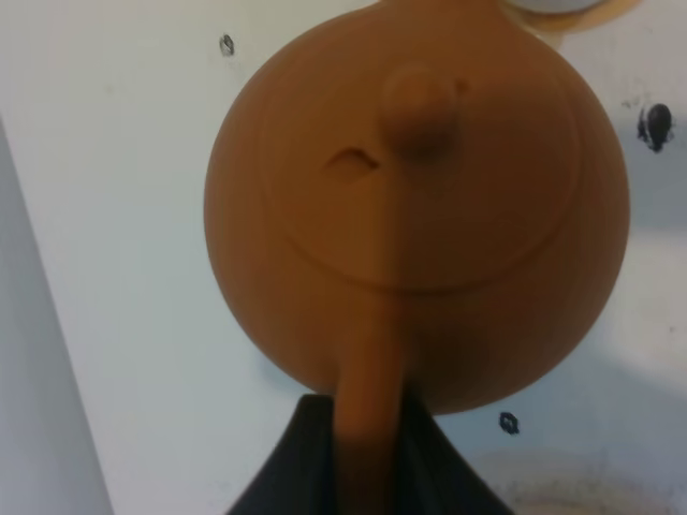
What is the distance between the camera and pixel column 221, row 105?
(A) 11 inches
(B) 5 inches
(A) 11 inches

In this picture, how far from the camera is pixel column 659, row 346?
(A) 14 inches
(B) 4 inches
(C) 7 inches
(C) 7 inches

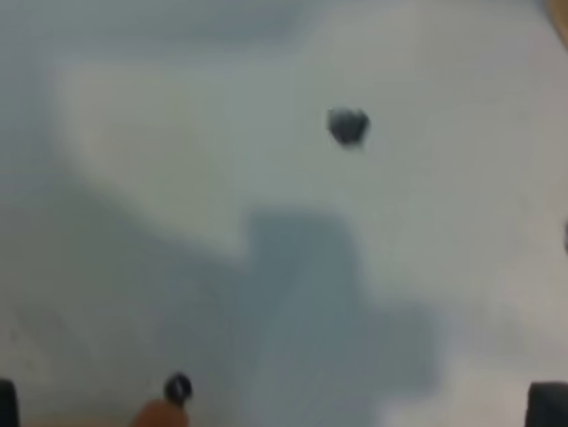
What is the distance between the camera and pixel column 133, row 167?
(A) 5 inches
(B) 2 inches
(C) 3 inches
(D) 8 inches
(D) 8 inches

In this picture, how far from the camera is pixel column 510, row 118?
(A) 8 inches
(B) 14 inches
(A) 8 inches

